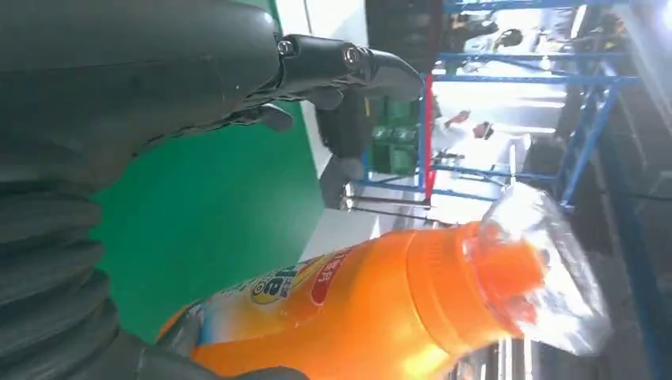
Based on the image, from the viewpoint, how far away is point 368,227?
1549 mm

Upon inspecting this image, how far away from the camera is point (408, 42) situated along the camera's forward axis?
1475mm
